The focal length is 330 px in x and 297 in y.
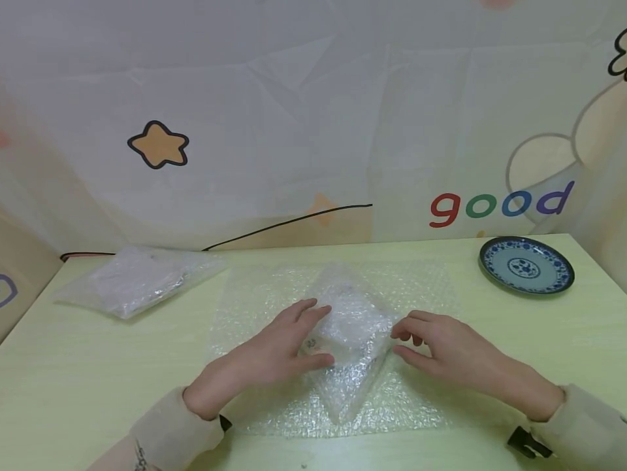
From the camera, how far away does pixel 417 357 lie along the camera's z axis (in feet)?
1.321

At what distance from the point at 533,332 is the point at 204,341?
487 mm

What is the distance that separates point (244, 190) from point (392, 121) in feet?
0.893

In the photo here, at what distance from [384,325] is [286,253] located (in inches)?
10.30

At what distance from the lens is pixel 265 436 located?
0.409 meters

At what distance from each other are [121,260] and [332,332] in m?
0.415

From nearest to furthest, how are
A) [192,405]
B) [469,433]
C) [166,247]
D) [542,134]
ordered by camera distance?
[192,405] → [469,433] → [542,134] → [166,247]

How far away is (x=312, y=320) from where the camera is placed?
17.16 inches

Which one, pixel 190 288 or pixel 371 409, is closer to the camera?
pixel 371 409

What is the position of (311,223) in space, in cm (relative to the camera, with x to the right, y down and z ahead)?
(-0.4, -2.5, 63.5)

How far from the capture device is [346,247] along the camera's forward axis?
0.669m

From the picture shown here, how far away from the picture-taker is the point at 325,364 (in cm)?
42.7

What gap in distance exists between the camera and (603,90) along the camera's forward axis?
1.578 ft

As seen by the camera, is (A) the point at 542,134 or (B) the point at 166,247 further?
(B) the point at 166,247

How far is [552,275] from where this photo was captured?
561mm

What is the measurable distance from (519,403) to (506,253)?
35.2cm

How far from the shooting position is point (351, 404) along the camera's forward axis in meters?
0.422

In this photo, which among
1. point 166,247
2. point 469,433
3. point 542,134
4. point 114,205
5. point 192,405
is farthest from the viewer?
point 166,247

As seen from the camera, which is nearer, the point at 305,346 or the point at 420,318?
the point at 420,318

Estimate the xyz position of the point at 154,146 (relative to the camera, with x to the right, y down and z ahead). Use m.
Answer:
(-0.245, -0.152, 0.527)

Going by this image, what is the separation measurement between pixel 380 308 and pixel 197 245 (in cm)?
37.3

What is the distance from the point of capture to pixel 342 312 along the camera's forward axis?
0.490 m

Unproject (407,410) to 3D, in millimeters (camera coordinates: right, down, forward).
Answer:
(119, 244, 417)
